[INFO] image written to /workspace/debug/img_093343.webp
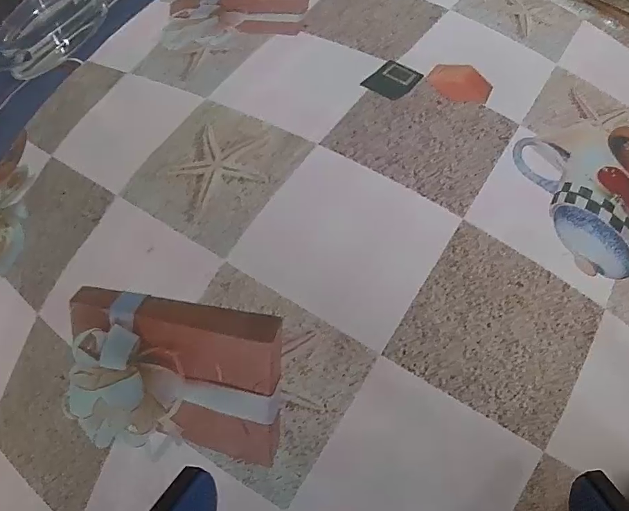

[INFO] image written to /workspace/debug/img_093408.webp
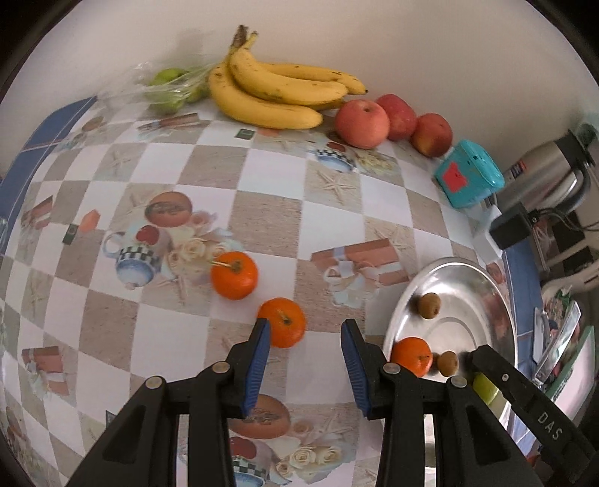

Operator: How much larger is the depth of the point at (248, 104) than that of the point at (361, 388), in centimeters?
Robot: 15.1
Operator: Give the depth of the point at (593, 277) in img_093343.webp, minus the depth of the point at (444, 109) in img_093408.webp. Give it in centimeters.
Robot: -16.3
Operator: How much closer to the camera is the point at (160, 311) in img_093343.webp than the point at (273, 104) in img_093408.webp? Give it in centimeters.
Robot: 8.1
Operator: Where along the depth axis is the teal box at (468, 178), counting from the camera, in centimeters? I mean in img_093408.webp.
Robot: 24.2
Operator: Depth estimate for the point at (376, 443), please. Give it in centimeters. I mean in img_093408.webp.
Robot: 15.5
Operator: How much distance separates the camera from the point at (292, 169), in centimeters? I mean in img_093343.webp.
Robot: 17.0
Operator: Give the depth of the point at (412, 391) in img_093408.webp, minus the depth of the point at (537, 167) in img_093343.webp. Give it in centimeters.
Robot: -9.9
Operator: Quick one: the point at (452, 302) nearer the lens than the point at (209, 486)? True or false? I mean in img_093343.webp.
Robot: false
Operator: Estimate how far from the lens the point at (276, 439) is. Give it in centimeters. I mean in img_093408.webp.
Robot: 14.3
